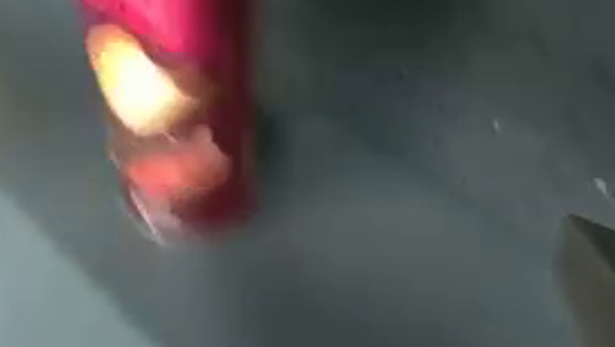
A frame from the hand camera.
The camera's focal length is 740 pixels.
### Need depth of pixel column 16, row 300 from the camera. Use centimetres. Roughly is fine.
30 cm or so.

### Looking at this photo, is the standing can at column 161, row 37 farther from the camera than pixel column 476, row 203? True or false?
false

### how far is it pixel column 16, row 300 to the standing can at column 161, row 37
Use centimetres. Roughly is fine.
Around 13 cm, point to point.

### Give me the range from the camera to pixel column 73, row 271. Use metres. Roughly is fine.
That's 0.32 m.

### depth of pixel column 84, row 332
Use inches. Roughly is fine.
Looks like 12 in.

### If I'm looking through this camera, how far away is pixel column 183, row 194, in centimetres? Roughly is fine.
It's roughly 32 cm from the lens.

